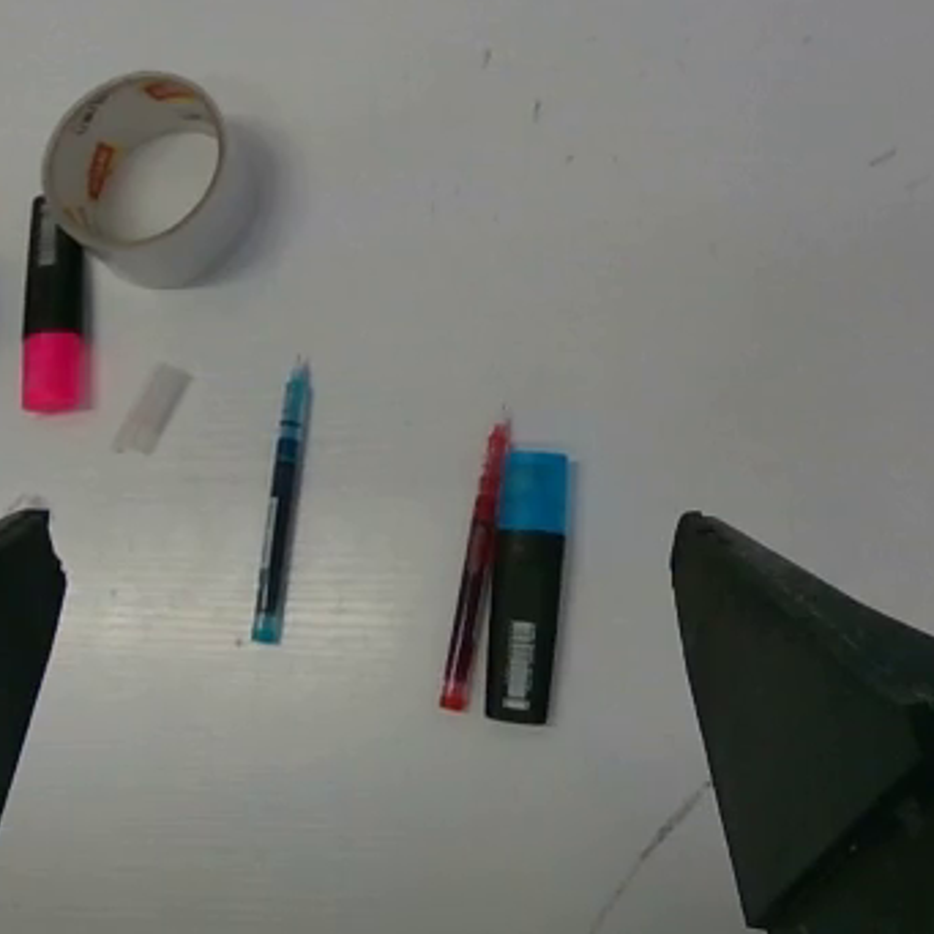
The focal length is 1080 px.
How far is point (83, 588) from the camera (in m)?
0.458
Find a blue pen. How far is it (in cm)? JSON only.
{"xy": [290, 438], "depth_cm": 45.3}
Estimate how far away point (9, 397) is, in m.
0.488
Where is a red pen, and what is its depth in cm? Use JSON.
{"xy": [479, 547], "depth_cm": 43.0}
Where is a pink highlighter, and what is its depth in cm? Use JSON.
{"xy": [55, 312], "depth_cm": 47.9}
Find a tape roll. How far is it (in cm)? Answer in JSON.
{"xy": [121, 116], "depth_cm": 48.7}
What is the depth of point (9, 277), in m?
0.505
